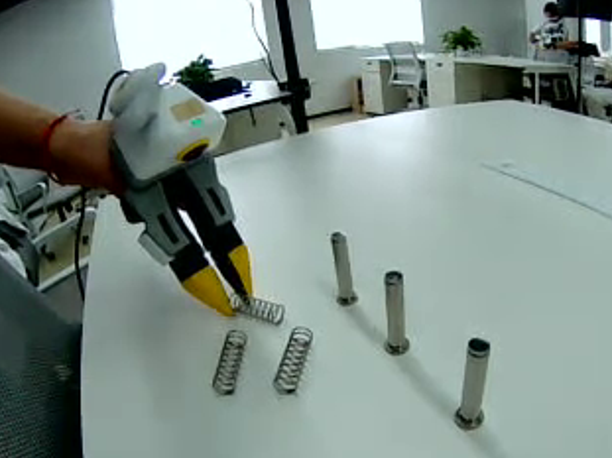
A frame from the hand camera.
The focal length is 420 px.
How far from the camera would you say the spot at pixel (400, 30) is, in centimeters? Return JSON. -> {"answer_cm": 507.9}
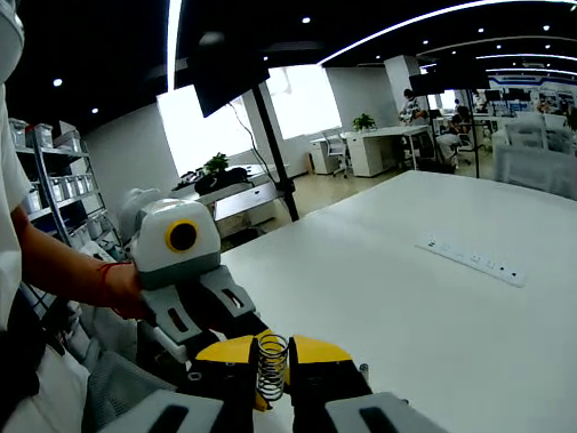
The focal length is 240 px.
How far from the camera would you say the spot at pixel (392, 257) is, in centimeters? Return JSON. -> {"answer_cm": 51.6}
